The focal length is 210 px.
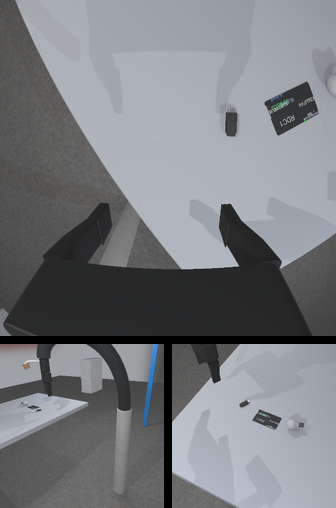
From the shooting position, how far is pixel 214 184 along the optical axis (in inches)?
11.76

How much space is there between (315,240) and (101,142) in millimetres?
431

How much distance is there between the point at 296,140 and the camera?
0.273 m

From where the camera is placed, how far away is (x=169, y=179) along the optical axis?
0.982 feet

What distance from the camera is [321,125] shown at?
0.864ft

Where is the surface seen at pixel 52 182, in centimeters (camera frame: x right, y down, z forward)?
(-65.7, 8.5, 105.8)

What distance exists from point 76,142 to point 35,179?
1.229 ft

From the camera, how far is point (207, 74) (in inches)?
10.00

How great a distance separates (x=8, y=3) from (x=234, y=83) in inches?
59.05

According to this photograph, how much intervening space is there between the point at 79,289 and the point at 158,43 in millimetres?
278

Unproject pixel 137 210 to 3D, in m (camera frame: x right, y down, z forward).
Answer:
(-0.047, 0.065, 0.316)

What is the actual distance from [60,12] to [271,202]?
449mm

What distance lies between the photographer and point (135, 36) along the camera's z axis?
24.1 centimetres

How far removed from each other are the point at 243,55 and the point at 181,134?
0.142 meters

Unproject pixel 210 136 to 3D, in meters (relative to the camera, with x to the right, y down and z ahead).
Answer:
(0.059, -0.044, 0.278)

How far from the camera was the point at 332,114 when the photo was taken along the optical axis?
10.11 inches

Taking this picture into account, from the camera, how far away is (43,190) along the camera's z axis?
3.529 ft

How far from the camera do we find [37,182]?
106.3 centimetres
